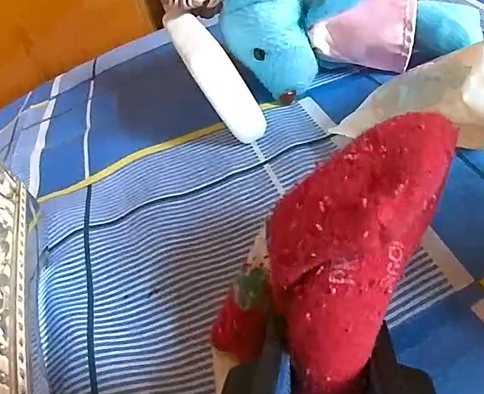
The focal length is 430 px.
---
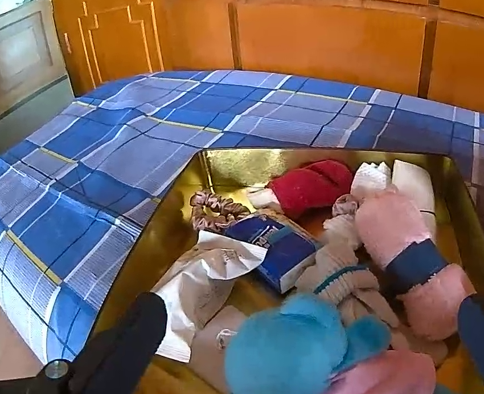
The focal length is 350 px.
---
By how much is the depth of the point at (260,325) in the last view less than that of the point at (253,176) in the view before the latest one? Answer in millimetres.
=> 32
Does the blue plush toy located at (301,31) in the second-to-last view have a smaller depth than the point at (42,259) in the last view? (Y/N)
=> Y
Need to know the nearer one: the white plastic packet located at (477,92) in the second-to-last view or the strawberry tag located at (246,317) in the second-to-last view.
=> strawberry tag
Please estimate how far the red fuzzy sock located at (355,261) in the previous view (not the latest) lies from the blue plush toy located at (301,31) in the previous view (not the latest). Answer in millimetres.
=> 170
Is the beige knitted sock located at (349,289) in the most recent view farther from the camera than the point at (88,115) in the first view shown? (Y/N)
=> N
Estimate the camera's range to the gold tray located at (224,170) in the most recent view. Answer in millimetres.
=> 395
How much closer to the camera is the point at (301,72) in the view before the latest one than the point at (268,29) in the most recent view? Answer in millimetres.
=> 393
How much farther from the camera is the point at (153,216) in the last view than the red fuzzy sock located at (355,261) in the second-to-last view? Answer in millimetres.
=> 215
